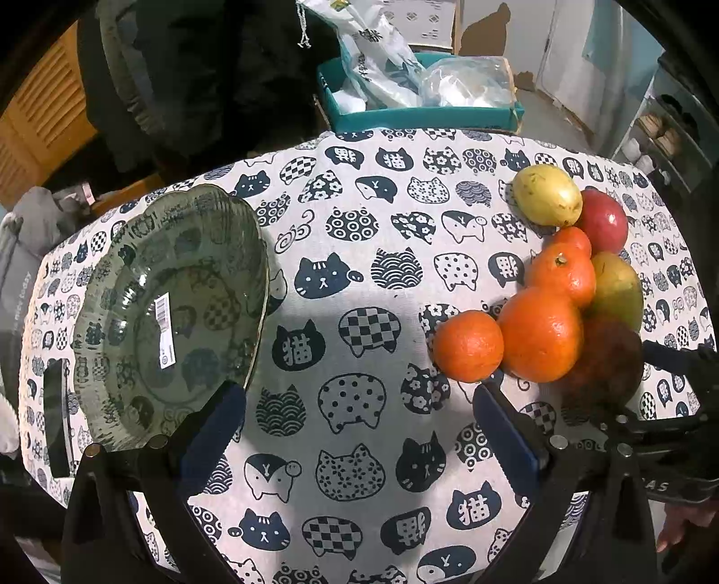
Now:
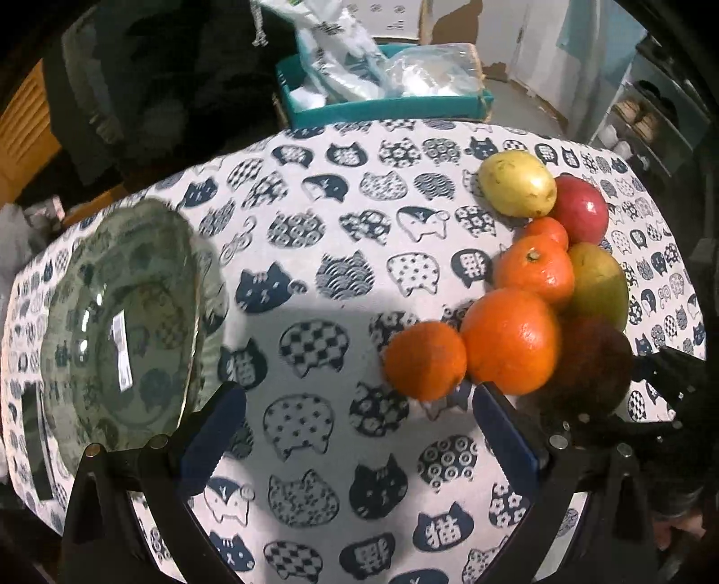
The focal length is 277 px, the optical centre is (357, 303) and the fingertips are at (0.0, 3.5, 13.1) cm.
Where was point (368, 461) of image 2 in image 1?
[415, 435]
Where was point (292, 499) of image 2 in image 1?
[341, 473]
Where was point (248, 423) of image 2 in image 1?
[301, 400]
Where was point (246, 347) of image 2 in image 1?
[303, 329]
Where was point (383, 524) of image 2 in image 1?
[423, 498]
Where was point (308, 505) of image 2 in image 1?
[356, 478]
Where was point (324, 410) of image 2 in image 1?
[377, 388]
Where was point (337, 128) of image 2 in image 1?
[385, 133]
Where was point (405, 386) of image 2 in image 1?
[448, 369]
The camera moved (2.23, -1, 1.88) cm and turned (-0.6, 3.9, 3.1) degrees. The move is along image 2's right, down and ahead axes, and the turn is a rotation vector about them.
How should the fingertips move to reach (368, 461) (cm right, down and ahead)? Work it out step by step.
Same point in image 1: (415, 435)
Lens distortion: too large to triangulate
Estimated depth ~ 13.5 cm
Right of the camera ~ 0.6 cm
Down from the camera ~ 8.7 cm
From the fingertips = (right, down, depth) - fingertips = (0.6, 8.7, 13.5) - (0.0, 3.5, 13.1) = (0.6, 5.2, 0.4) cm
Would the fingertips close on that exact spot? no
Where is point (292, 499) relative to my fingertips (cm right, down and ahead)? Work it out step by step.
Same point in image 1: (341, 473)
Lens distortion: too large to triangulate
Estimated depth ~ 12.5 cm
Right of the camera ~ -3.7 cm
Down from the camera ~ 11.2 cm
From the fingertips = (right, down, depth) - fingertips = (-3.7, 11.2, 12.5) - (0.0, 3.5, 13.1) = (-3.7, 7.7, -0.6) cm
Would the fingertips close on that exact spot? no
